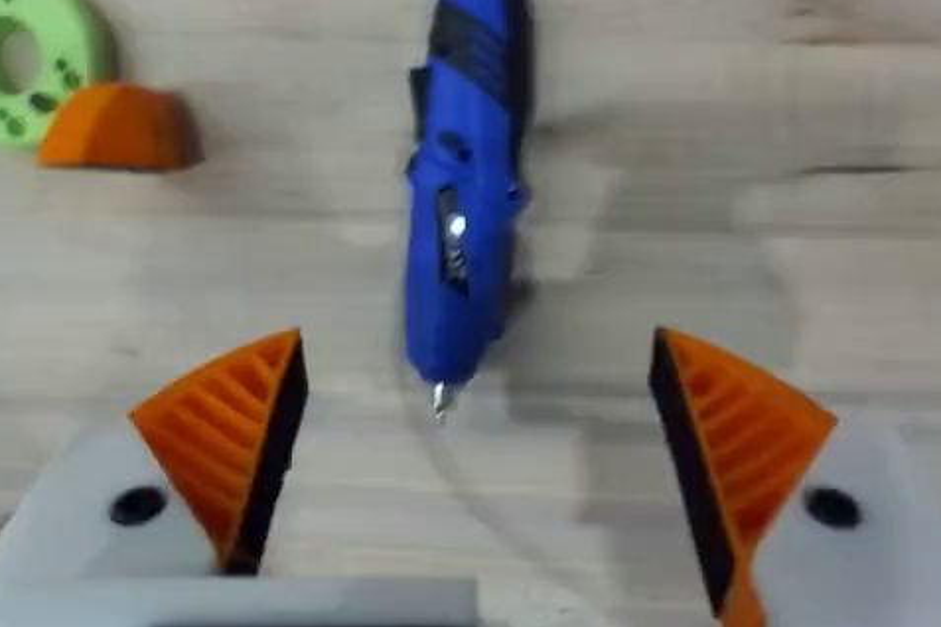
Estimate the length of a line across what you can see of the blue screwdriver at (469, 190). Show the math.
True size ≈ 5.3 cm
Endpoints: (408, 188), (522, 192)
Size in the image = √((522 − 408)² + (192 − 188)²) = 114 px
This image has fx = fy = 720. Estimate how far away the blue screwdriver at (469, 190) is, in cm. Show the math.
Distance = focal length × true size / size in the image = 720 × 5.3 / 114 = 33.5 cm
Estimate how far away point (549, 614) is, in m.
0.401
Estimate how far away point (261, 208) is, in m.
0.375
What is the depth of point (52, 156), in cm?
28.9
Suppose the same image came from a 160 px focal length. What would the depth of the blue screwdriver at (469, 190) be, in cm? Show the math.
Distance = focal length × true size / size in the image = 160 × 5.3 / 114 = 7.4 cm
